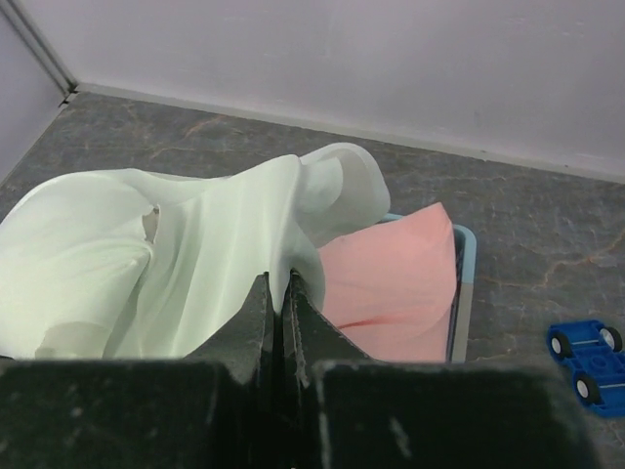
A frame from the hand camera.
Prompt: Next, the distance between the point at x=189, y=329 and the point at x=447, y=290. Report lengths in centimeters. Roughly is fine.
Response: approx 28 cm

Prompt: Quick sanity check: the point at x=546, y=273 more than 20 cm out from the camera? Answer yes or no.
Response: Yes

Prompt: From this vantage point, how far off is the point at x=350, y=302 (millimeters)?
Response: It's 414 mm away.

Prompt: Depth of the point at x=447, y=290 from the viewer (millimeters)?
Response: The depth is 394 mm.

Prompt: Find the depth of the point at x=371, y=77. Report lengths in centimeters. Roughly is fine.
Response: Roughly 58 cm.

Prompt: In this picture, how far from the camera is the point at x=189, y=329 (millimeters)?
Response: That's 174 mm.

